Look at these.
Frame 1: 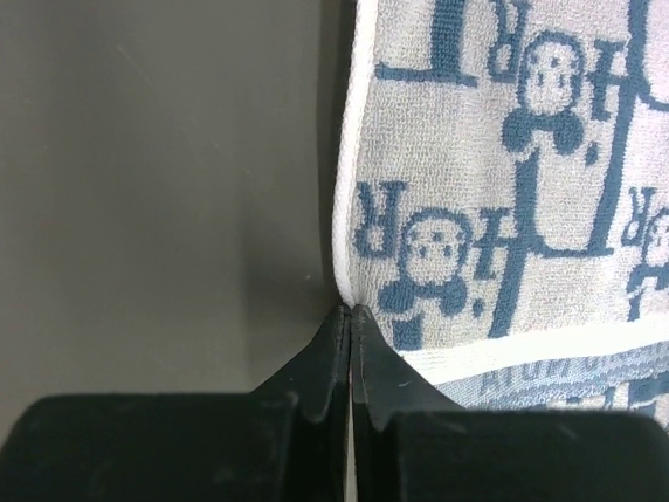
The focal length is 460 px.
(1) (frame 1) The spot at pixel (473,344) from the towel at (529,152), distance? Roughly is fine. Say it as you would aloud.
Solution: Seventy millimetres.
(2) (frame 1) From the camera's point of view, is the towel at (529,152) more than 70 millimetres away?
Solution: Yes.
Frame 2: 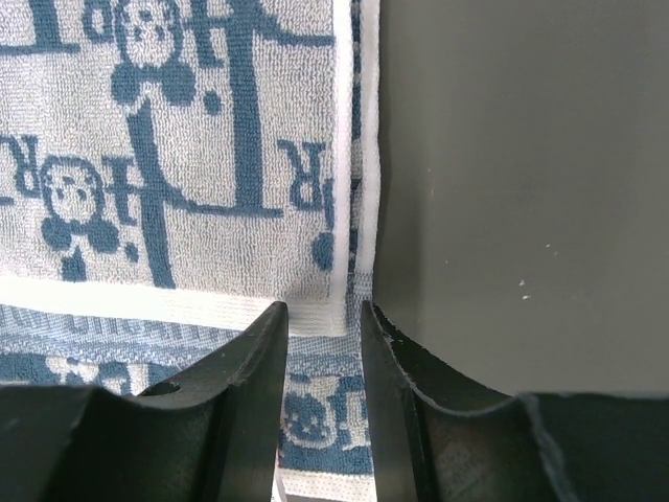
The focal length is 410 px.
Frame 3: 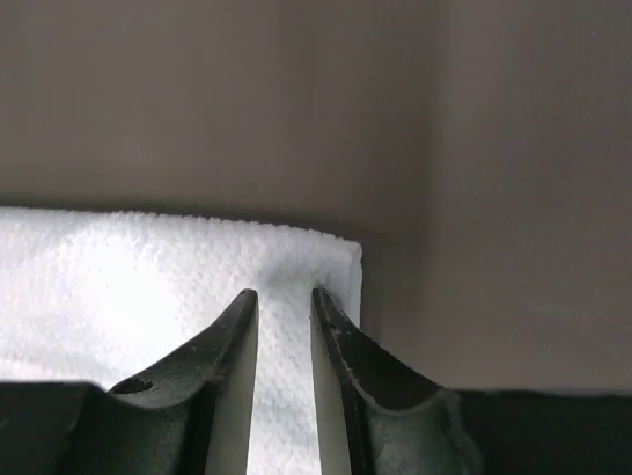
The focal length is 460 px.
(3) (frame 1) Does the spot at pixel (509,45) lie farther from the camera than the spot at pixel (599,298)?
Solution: No.
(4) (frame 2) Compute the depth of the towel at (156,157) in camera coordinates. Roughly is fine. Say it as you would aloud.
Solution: One hundred forty-nine millimetres.
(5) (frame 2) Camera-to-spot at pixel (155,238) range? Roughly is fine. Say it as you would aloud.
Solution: One hundred fifty-seven millimetres.
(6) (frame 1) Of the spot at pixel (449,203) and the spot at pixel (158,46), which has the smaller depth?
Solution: The spot at pixel (158,46).
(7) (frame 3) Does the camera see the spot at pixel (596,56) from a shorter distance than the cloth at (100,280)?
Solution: Yes.
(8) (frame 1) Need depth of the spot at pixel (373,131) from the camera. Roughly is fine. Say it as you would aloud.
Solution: One hundred thirty-one millimetres.
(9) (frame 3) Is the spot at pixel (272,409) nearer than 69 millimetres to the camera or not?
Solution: No.
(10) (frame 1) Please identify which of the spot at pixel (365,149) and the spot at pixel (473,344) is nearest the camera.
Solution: The spot at pixel (365,149).
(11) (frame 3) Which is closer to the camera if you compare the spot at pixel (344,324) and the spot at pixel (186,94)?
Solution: The spot at pixel (344,324).
